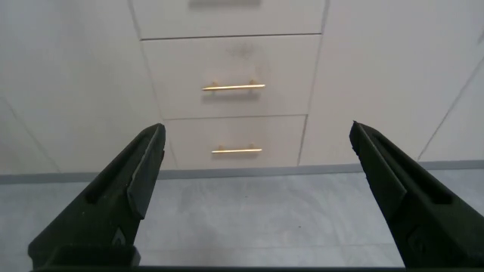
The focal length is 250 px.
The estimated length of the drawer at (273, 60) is 39.5 cm.
